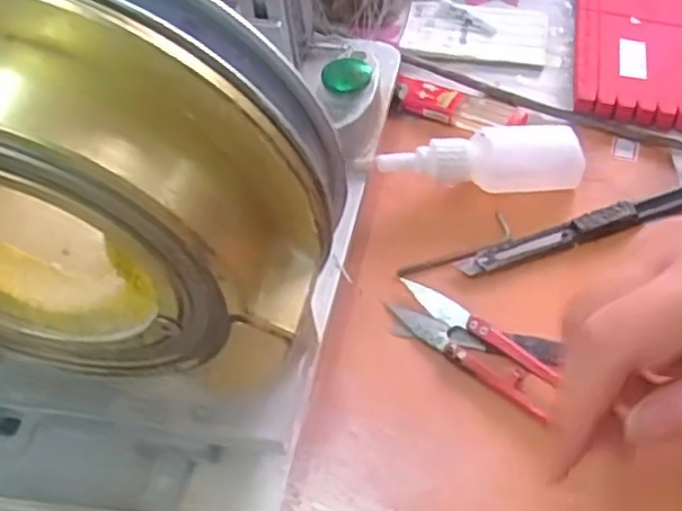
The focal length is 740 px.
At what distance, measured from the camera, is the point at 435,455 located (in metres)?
0.291

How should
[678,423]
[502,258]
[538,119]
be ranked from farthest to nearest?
[538,119]
[502,258]
[678,423]

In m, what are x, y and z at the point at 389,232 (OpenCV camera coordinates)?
(0.024, -0.011, 0.353)

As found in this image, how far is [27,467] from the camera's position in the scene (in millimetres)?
287

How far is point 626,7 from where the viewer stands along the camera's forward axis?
425 millimetres

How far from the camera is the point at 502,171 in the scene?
34.9 cm

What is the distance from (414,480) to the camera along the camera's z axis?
288 millimetres

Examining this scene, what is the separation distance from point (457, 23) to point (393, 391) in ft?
0.798

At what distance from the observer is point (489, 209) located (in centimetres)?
35.7

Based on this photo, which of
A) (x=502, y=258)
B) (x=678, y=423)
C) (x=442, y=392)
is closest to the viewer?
(x=678, y=423)

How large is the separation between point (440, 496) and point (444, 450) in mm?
17

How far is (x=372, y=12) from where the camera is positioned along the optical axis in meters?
0.443

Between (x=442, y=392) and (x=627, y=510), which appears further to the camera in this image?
(x=442, y=392)

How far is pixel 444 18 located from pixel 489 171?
0.145m

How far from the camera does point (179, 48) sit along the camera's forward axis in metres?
0.144

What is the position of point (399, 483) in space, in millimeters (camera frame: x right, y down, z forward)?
(24, 84, 288)

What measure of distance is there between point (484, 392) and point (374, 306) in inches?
2.41

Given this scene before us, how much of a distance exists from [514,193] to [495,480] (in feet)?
0.454

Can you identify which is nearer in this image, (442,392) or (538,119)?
(442,392)

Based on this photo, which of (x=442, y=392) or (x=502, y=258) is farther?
(x=502, y=258)

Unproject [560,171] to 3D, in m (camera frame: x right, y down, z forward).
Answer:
(0.108, -0.041, 0.349)

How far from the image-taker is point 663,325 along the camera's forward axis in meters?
0.204

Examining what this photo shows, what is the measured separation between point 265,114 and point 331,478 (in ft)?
0.583
